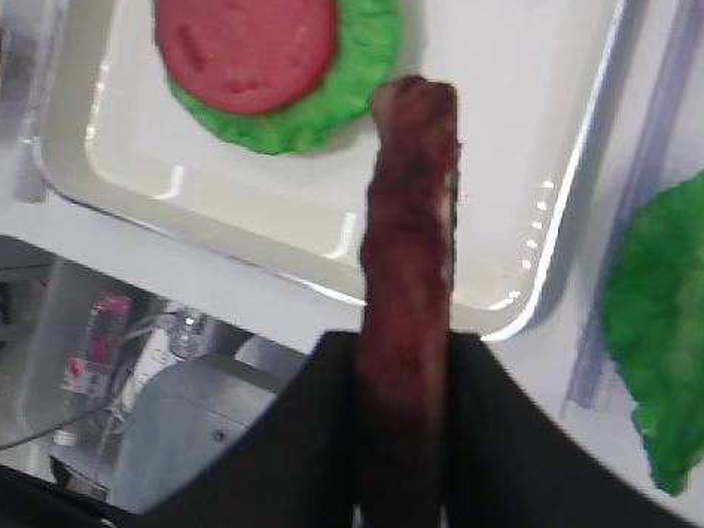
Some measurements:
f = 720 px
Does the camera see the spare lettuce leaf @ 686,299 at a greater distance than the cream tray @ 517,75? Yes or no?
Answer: no
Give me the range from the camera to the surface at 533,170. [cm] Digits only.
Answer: 30.1
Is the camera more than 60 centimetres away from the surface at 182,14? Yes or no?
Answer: no
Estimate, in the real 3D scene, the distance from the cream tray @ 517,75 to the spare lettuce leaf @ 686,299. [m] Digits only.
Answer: 0.119
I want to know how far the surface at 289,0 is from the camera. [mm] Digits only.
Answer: 305
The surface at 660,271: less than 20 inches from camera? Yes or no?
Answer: yes
